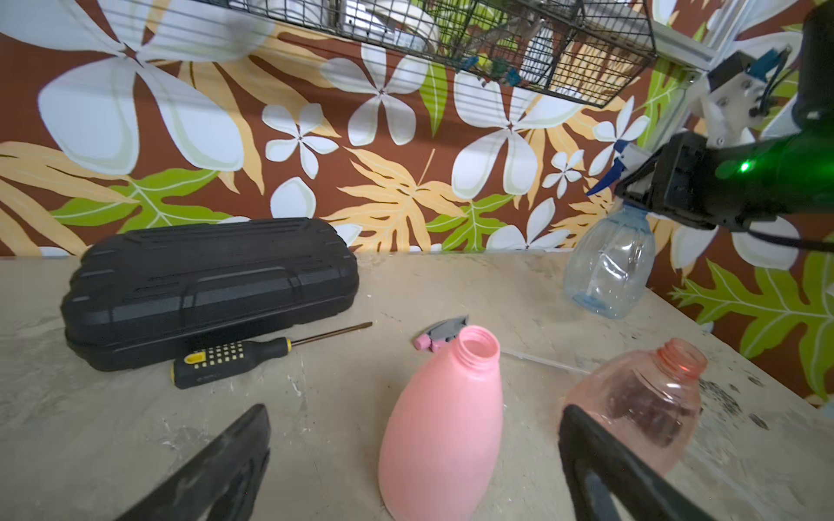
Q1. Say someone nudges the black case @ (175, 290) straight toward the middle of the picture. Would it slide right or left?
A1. right

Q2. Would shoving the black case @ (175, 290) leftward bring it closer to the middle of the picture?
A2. no

